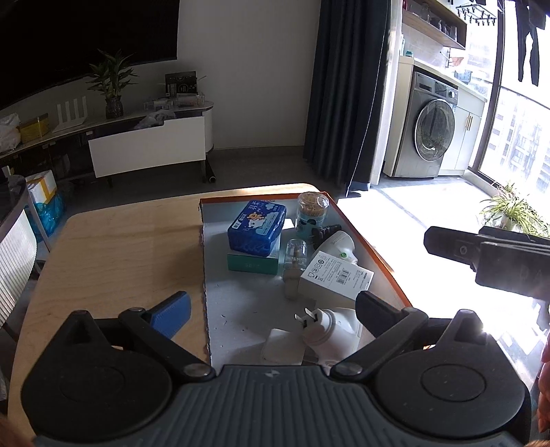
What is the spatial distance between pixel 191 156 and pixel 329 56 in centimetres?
99.5

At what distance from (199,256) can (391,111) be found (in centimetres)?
138.6

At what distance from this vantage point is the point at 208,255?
370 mm

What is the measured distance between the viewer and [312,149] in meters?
1.622

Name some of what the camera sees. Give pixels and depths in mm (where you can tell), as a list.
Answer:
- toothpick jar (313, 211): 388 mm
- blue tissue box (256, 229): 331 mm
- small glass bottle (296, 254)
- wooden table (131, 248): 373 mm
- white barcoded box (335, 277): 290 mm

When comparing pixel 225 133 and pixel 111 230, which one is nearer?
pixel 111 230

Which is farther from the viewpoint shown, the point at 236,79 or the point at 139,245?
the point at 236,79

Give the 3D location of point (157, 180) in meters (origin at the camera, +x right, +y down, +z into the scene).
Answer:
(-0.691, -0.331, 1.407)

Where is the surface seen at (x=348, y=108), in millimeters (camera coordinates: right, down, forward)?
(395, -667, 1197)

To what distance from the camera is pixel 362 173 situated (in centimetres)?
134.3

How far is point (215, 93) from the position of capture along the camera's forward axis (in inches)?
54.80

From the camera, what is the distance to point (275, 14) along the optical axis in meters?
1.148

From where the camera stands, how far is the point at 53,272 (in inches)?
12.07

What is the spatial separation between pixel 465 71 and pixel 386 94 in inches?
65.39

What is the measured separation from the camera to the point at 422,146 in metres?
1.559

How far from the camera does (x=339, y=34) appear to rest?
104.4 cm

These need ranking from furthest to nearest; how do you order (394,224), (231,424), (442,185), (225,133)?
(442,185), (225,133), (394,224), (231,424)

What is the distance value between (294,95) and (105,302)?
1.660 meters
